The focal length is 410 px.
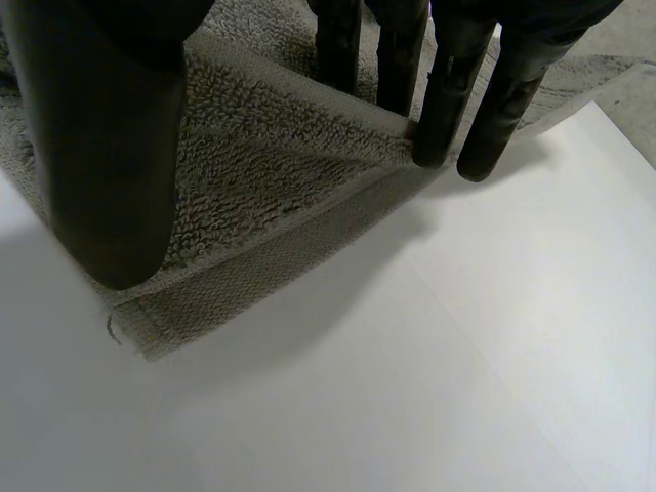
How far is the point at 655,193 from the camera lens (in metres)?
0.441

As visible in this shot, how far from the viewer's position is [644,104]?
0.519 metres

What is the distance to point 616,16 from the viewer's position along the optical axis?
0.504 metres

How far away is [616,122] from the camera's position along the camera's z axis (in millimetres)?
544

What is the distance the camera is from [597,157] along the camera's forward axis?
0.412 metres
